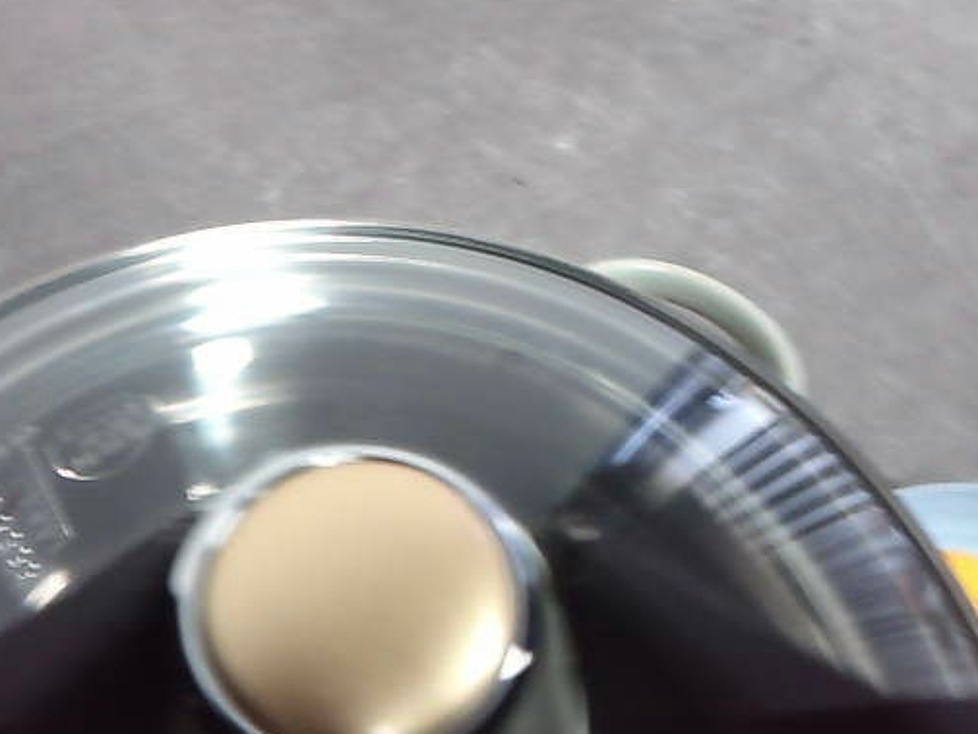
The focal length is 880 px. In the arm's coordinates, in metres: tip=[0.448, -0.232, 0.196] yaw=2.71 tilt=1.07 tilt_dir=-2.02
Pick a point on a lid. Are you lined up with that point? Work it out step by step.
Lid: at (111, 411)
Going straight down, the gripper lands at: (375, 537)
Offset right in the image ≈ -0.063 m
Offset up in the image ≈ 0.063 m
Image right, in the arm's axes = (cos(yaw), sin(yaw)) = (cos(2.71), sin(2.71)) = (-0.908, 0.418)
Image up, in the arm's axes = (-sin(yaw), cos(yaw)) = (-0.418, -0.908)
Move = offset right × image right + offset up × image up = -0.063 × (-0.908, 0.418) + 0.063 × (-0.418, -0.908) = (0.031, -0.084) m
New position = tip + move = (0.448, -0.232) + (0.031, -0.084) = (0.479, -0.316) m
Length of the move = √(0.031² + (-0.084)²) = 0.090 m
Lined up (within 0.02 m)? 0.090 ≥ 0.02, so no
